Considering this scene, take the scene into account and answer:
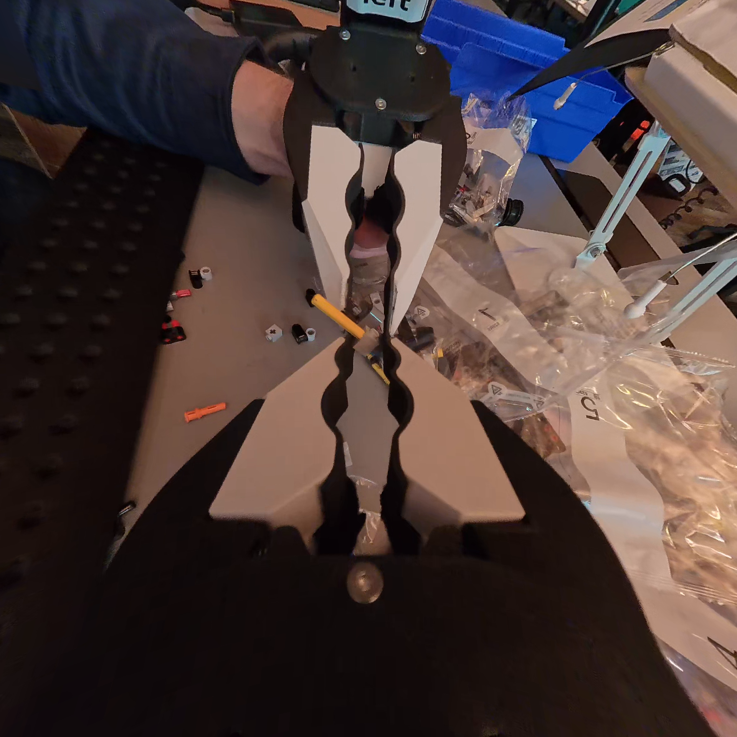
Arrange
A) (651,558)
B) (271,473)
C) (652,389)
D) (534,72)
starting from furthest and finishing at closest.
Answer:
(534,72)
(652,389)
(651,558)
(271,473)

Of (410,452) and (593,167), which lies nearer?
(410,452)

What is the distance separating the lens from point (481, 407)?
0.092 m

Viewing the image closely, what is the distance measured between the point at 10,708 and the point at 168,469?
0.319 feet

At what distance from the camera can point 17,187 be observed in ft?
1.132

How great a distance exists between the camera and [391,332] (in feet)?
0.498

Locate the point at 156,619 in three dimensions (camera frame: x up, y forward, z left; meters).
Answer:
(-0.037, 0.045, 0.031)

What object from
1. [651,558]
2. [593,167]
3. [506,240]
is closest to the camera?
[651,558]

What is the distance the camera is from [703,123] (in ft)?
0.697

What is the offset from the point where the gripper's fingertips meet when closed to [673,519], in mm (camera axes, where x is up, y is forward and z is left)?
(-108, 38, -187)

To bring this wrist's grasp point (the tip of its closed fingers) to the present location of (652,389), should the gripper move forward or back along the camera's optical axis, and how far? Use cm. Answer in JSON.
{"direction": "forward", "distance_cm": 11.1}

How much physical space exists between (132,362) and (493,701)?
227 millimetres

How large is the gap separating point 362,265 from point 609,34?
0.380 m

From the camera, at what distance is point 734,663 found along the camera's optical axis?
0.605 ft

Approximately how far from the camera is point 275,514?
6.3 centimetres

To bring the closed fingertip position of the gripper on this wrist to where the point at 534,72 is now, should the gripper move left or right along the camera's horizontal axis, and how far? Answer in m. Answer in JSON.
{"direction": "right", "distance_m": 0.227}

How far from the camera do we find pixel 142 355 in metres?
0.199

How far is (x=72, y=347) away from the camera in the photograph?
0.182 metres

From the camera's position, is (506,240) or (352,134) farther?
(506,240)

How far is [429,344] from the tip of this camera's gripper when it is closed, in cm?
11.1

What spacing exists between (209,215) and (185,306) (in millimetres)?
109

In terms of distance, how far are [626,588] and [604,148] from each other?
9.734 ft

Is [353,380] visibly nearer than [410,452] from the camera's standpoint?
No

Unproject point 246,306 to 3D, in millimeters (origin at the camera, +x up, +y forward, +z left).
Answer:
(51, 252, 100)

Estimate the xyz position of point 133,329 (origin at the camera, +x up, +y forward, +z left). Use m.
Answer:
(0.025, 0.199, 0.151)

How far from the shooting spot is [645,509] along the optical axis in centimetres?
19.1
